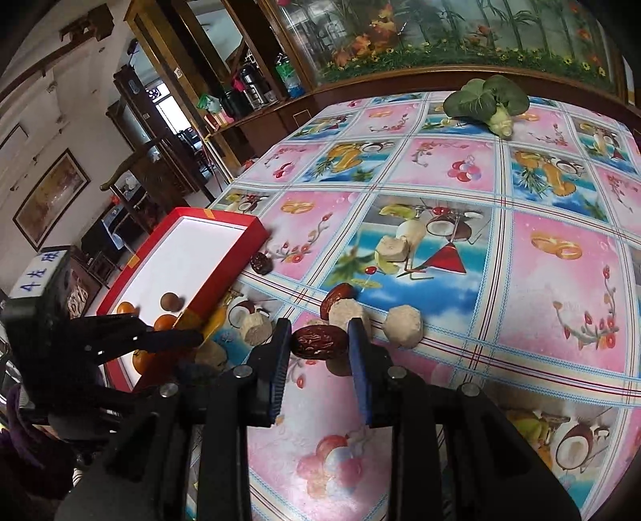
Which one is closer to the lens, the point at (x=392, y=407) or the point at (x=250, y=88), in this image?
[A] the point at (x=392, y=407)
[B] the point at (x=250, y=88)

[A]

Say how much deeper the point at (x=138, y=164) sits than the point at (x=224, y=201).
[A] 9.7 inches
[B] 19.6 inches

[B]

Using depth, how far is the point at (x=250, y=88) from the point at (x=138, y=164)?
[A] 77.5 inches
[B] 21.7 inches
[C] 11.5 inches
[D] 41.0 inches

[D]

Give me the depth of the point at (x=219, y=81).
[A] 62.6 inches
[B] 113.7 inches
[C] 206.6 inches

[A]

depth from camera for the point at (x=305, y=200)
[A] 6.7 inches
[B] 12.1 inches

[B]

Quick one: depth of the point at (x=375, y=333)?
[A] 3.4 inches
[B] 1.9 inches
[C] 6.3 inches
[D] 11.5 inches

[C]

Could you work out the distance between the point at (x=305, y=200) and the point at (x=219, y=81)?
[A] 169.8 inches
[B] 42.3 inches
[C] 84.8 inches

[C]

